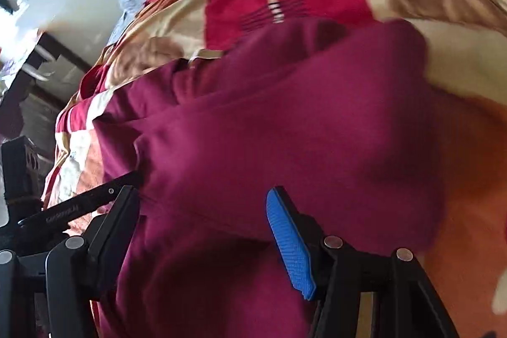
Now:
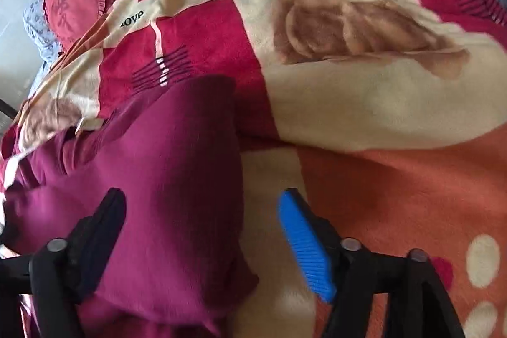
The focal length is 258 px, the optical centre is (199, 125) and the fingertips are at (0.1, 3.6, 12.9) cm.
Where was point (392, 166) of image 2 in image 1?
[503, 119]
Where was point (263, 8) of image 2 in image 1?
out of view
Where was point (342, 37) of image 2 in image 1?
[443, 6]
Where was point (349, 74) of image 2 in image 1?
[459, 36]
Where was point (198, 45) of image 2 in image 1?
out of view
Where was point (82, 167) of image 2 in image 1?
[205, 96]
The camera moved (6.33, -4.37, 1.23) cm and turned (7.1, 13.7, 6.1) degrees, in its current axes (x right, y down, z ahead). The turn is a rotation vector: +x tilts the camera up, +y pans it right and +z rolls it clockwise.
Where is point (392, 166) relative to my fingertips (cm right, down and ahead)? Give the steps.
Same point in image 1: (503, 119)
Lens distortion: too large to triangulate
Depth by eye ≈ 13.8 cm
Right of the camera ≈ 13.2 cm
Down from the camera ≈ 2.8 cm
From the fingertips = (right, down, depth) - fingertips = (13.2, 2.8, 13.8) - (0.1, 3.6, 12.9) = (13.1, -0.8, 0.9) cm
Between the fingers? no
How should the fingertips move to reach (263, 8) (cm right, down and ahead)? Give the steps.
Same point in image 1: out of view, so can't triangulate
Depth by eye ≈ 28.0 cm
Right of the camera ≈ 7.7 cm
Down from the camera ≈ -14.0 cm
From the fingertips = (right, down, depth) - fingertips = (7.7, -14.0, 28.0) - (0.1, 3.6, 12.9) = (7.6, -17.6, 15.1) cm
Between the fingers? no
